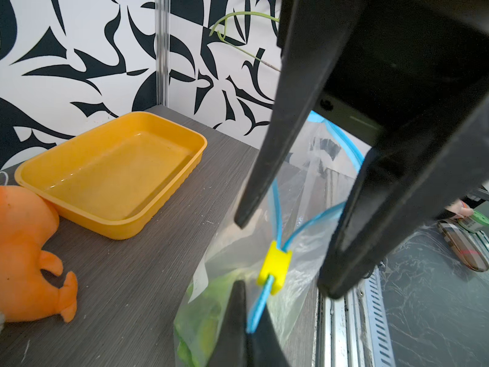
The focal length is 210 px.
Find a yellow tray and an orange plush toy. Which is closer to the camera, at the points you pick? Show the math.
Yellow tray: at (109, 176), depth ≈ 48.6 cm
Orange plush toy: at (5, 220), depth ≈ 27.8 cm
Depths: 27.8 < 48.6
Closer to the camera: orange plush toy
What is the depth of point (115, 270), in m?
0.350
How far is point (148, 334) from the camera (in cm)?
30.2
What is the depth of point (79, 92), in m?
0.543
